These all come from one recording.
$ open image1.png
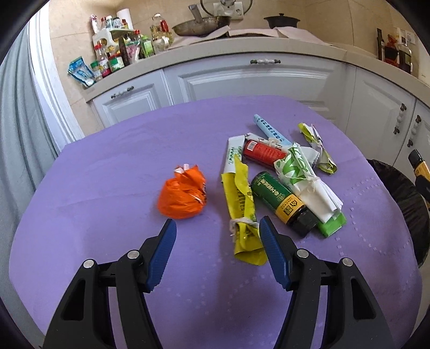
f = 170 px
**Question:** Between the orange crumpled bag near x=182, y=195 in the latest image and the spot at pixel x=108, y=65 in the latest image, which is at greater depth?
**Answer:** The spot at pixel x=108, y=65 in the latest image.

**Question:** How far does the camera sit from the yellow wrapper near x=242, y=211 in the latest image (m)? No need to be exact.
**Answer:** 0.13 m.

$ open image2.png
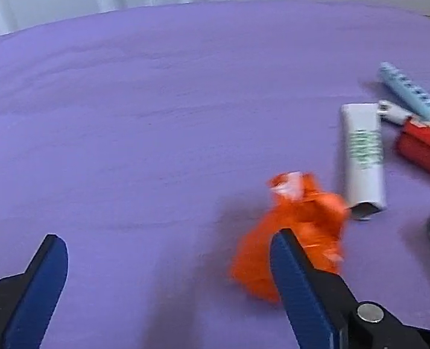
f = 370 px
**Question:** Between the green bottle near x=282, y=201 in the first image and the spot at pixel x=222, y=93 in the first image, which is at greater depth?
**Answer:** The spot at pixel x=222, y=93 in the first image.

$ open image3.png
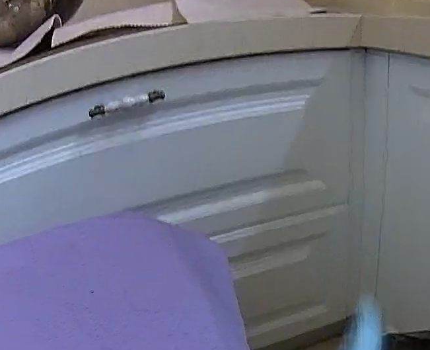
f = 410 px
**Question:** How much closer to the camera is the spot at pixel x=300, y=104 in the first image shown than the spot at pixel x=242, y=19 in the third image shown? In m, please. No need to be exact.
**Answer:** 0.30 m.

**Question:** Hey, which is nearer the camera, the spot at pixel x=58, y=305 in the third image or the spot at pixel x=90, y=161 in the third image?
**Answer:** The spot at pixel x=58, y=305 in the third image.

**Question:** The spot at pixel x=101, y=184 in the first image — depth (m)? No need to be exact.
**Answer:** 0.22 m.

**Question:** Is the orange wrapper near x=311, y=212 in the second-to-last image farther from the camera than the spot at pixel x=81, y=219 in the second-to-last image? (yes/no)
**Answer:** No.

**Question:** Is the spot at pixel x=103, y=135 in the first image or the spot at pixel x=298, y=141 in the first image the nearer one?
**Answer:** The spot at pixel x=298, y=141 in the first image.

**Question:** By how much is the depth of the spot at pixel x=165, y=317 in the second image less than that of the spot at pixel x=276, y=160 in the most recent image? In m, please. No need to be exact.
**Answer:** 0.58 m.

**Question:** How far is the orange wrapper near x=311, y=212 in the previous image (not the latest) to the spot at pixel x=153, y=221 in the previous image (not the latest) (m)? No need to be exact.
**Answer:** 0.09 m.

